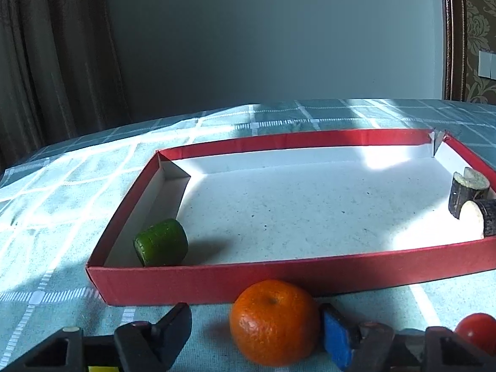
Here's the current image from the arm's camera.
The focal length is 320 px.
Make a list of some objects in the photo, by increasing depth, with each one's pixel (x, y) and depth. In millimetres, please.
1. green cucumber piece: [165, 243], 193 mm
2. black and white cylinder: [472, 185], 206 mm

